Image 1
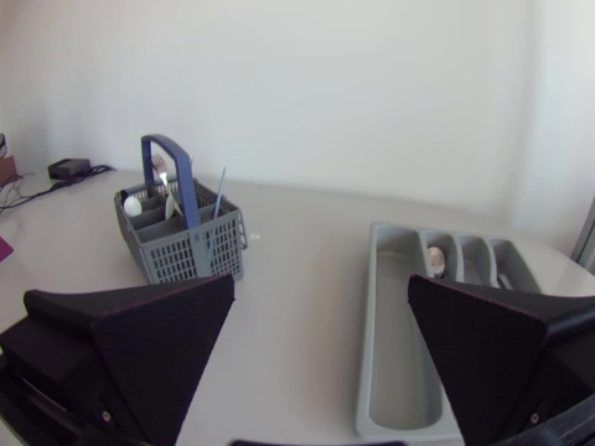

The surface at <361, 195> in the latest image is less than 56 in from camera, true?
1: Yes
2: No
1: Yes
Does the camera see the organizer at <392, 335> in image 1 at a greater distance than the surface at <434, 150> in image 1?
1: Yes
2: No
2: No
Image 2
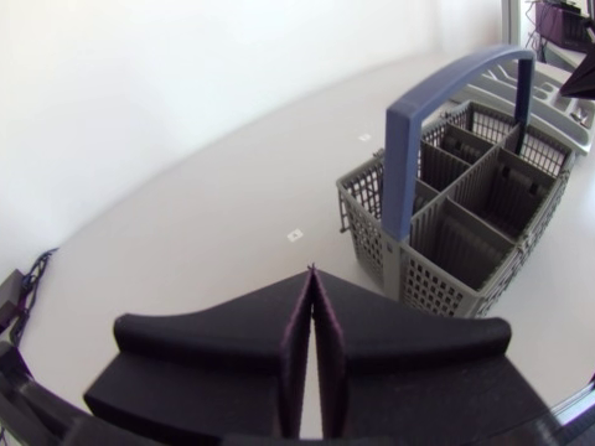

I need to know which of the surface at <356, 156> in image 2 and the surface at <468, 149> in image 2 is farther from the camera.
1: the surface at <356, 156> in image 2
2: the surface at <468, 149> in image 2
1: the surface at <356, 156> in image 2
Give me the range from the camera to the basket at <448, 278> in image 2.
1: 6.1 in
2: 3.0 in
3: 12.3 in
1: 6.1 in
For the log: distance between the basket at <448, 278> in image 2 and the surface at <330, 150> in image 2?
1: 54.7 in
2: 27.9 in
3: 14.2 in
3: 14.2 in
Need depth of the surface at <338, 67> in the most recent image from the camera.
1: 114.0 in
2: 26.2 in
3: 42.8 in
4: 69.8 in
2: 26.2 in
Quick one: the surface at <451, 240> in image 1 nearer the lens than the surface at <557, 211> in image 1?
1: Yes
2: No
1: Yes
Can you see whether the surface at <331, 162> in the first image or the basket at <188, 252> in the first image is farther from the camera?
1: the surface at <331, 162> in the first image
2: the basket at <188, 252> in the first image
1: the surface at <331, 162> in the first image
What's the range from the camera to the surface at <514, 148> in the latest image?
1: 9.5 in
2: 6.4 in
1: 9.5 in
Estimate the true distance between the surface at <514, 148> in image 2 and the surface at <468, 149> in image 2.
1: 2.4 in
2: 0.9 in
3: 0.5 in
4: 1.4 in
1: 2.4 in
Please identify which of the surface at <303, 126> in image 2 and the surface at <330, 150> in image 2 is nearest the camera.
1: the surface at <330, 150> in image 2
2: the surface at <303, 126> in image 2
1: the surface at <330, 150> in image 2
